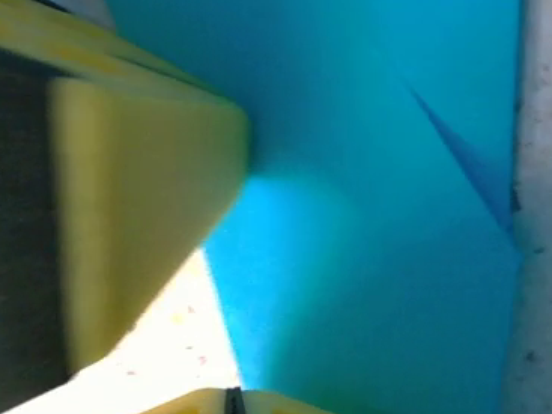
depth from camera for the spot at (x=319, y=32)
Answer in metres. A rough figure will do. 0.08 metres
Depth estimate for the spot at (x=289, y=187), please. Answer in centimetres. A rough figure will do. 9 centimetres
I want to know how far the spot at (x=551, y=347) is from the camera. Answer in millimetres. 79 millimetres
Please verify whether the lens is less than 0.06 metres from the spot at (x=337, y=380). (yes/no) no
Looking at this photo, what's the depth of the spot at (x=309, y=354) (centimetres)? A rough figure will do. 10 centimetres
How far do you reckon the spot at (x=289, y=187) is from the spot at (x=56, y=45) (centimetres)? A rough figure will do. 4 centimetres
